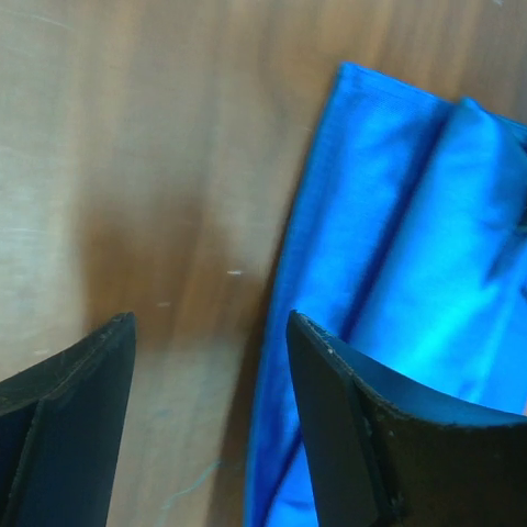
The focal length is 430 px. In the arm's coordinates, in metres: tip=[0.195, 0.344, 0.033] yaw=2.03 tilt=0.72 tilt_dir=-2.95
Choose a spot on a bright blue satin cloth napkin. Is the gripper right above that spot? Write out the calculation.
Bright blue satin cloth napkin: at (406, 258)
Spot straight below the gripper: (198, 305)
Offset right in the image ~ 0.081 m
Offset up in the image ~ 0.018 m
Image right, in the arm's axes = (cos(yaw), sin(yaw)) = (cos(2.03), sin(2.03)) = (-0.443, 0.896)
Image up, in the arm's axes = (-sin(yaw), cos(yaw)) = (-0.896, -0.443)
Move = offset right * image right + offset up * image up = 0.081 * (-0.443, 0.896) + 0.018 * (-0.896, -0.443) = (-0.052, 0.065) m
Goal = tip + move = (0.195, 0.344) + (-0.052, 0.065) = (0.143, 0.409) m
Length of the move = sqrt((-0.052)**2 + 0.065**2) = 0.083 m
Lined up (within 0.02 m)? 0.083 >= 0.02, so no
